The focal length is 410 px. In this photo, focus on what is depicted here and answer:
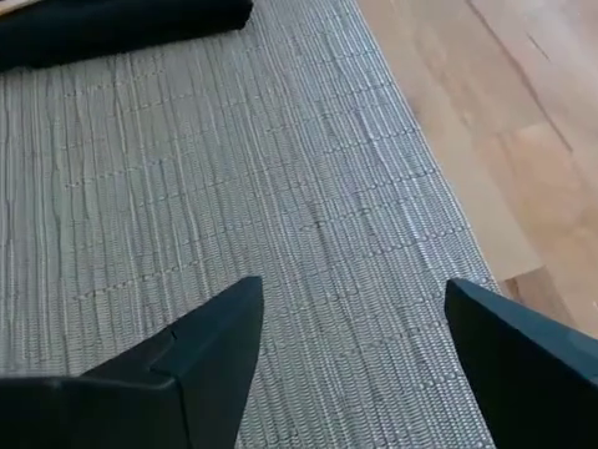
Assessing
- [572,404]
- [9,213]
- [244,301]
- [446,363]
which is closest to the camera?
[572,404]

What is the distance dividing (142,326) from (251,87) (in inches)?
4.97

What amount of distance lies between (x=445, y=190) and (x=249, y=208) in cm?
8.9

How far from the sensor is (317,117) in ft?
0.660

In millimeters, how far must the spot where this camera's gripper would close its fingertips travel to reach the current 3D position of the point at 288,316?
60

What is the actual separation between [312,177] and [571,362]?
139 millimetres

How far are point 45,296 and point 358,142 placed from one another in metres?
0.152

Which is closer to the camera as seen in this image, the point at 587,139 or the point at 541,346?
the point at 541,346

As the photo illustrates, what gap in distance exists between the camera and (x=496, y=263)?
17.1cm

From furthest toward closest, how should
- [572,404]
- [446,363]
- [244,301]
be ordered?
1. [446,363]
2. [244,301]
3. [572,404]

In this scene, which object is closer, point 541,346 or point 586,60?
point 541,346

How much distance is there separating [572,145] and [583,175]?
0.017 metres

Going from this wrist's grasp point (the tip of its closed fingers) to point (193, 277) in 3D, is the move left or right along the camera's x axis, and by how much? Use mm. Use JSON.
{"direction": "left", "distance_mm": 59}

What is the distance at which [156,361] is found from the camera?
6.2 centimetres

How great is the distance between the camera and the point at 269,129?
19.9 cm

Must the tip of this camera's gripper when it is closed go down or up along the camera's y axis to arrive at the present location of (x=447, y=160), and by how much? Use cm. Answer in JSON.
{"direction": "up", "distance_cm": 5.0}

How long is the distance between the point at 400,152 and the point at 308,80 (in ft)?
0.207

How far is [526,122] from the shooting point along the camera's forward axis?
0.200 m

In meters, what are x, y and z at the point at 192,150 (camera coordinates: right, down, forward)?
(-0.051, -0.036, 0.196)

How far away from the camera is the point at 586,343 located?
6.6cm

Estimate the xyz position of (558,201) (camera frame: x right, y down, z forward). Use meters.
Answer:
(0.122, -0.011, 0.183)

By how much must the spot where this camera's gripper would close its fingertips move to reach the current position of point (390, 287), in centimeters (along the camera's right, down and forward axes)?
(2.2, 0.7, 5.7)

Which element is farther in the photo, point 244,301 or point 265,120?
point 265,120

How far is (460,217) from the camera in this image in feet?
0.582

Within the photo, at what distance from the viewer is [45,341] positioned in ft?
0.533

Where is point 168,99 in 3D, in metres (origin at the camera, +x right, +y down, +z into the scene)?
(-0.066, -0.064, 0.209)

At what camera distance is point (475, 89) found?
20.9cm
